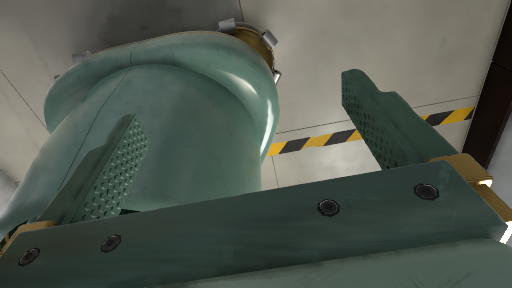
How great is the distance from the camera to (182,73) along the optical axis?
1.474 feet

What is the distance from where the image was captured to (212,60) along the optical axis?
0.463 m

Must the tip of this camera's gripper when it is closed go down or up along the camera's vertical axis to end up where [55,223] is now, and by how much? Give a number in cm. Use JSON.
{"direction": "down", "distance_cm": 4.5}

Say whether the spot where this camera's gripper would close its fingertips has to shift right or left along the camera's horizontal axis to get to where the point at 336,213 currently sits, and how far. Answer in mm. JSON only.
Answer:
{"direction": "right", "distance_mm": 26}

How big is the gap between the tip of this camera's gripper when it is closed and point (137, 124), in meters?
0.056

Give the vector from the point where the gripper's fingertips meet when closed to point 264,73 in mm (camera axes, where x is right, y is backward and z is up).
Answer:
(24, -344, 108)

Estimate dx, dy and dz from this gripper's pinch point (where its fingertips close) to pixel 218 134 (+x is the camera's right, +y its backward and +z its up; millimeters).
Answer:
(-43, -227, -6)

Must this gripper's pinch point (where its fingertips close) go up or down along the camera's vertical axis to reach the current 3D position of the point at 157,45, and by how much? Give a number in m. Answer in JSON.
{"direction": "up", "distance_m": 0.148}

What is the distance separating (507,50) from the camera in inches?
27.67

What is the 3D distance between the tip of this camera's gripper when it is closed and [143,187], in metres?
0.173

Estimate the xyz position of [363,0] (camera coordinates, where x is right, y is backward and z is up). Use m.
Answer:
(0.256, -0.653, 0.342)

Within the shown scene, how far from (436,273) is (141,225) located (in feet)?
0.200

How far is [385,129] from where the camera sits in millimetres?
98

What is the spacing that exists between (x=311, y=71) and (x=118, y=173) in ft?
2.292

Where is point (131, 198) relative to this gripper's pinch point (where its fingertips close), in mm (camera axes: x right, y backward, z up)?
(-112, -114, -72)

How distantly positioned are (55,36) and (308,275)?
0.846 m

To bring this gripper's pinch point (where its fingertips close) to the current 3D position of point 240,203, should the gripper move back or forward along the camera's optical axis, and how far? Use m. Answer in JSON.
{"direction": "back", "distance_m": 0.086}

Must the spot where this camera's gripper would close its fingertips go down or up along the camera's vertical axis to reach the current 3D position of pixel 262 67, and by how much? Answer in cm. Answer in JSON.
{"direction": "up", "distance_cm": 11.8}

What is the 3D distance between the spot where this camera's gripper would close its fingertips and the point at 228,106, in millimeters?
306

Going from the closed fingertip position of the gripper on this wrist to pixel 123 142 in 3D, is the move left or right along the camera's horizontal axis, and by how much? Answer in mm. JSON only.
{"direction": "left", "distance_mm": 55}
